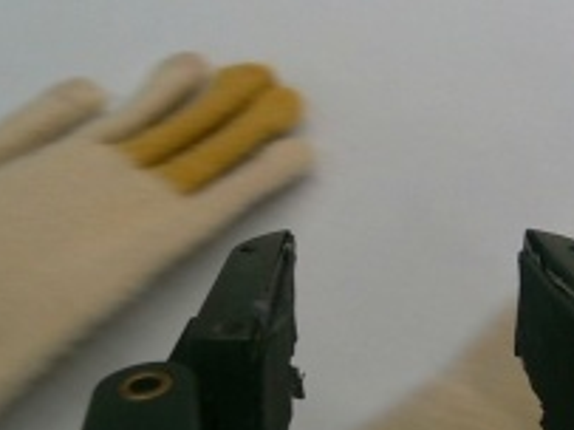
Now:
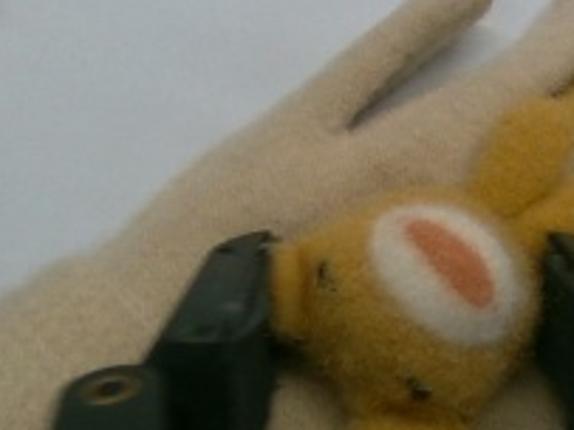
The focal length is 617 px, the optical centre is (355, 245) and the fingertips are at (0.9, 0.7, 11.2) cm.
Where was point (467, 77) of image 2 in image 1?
out of view
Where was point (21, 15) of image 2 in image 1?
[348, 165]
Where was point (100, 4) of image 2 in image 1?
[404, 162]
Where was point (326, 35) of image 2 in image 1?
out of view
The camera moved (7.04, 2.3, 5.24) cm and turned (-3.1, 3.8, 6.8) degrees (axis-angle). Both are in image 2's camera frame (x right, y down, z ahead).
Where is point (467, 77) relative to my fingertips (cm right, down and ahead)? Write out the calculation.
Match in image 1: out of view, so can't triangulate
Depth by eye ~ 11.9 cm
Right of the camera = (x - centre x) * depth / focal length = (467 - 355) * 11.9 / 617 = 2.2 cm
Down from the camera = (y - centre y) * depth / focal length = (77 - 245) * 11.9 / 617 = -3.2 cm
From the fingertips = (right, down, depth) - fingertips = (2.2, -3.2, 11.9) - (0.9, 0.7, 11.2) = (1.3, -3.9, 0.7) cm
Between the fingers? no
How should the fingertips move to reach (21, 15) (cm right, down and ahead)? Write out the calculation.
Match in image 1: (348, 165)
Lens distortion: small
Corrected for the turn = (348, 165) rotated by (3.1, -3.8, -6.8) degrees = (295, 134)
Shift in x = 295 - 21 = 274 px
Pixels from centre = 295 - 355 = -60 px
Depth = (focal length * move right - pixels from centre * move ahead) / shift = (617 * 7.04 - (-60) * 5.24) / 274 = (4343.68 - (-314.4)) / 274 = 4658.08 / 274 = 17.0 cm
Right of the camera = (x - centre x) * depth / focal length = (21 - 355) * 17.0 / 617 = -9.2 cm
Down from the camera = (y - centre y) * depth / focal length = (15 - 245) * 17.0 / 617 = -6.3 cm
From the fingertips = (right, down, depth) - fingertips = (-9.2, -6.3, 17.0) - (0.9, 0.7, 11.2) = (-10.1, -7.0, 5.8) cm
Between the fingers? no
